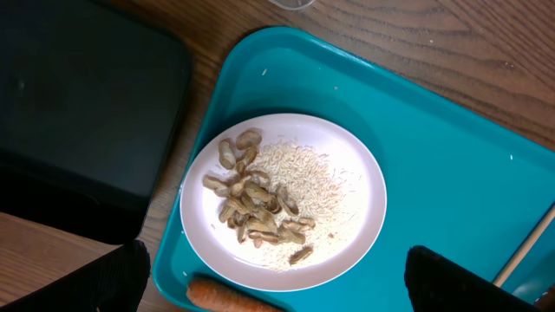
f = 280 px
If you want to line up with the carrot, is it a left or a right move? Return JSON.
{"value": "left"}

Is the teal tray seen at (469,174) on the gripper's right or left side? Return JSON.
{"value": "right"}

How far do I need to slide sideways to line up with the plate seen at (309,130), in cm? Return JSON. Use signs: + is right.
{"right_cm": 2.7}

